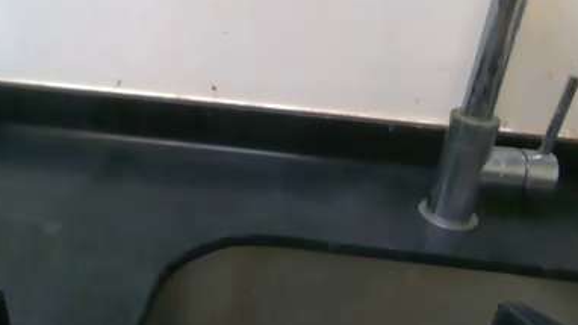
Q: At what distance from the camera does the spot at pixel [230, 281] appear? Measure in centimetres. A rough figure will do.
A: 35 centimetres
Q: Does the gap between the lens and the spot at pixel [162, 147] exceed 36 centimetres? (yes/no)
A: yes
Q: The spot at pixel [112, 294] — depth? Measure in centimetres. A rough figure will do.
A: 32 centimetres
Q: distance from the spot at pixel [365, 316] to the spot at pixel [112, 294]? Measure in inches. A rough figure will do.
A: 7 inches
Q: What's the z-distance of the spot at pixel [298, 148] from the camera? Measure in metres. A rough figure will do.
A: 0.51 metres
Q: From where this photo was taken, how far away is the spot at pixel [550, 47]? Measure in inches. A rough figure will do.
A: 19 inches
